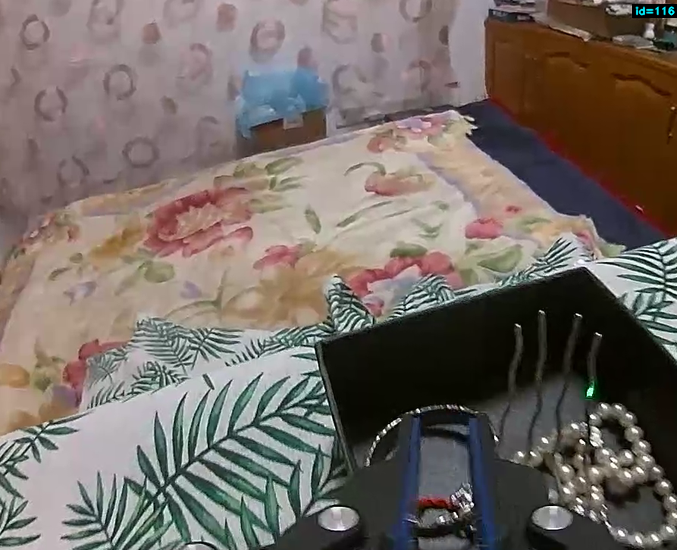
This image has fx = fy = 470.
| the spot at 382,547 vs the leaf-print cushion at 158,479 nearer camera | spot at 382,547 |
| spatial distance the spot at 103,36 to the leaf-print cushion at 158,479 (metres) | 1.89 |
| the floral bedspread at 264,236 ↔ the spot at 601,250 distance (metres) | 0.64 |
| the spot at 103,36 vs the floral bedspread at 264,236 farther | spot at 103,36 |
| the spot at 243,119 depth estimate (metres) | 1.82 |
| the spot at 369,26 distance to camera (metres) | 1.79 |
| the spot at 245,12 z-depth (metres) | 1.65 |
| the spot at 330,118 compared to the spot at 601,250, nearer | spot at 601,250 |
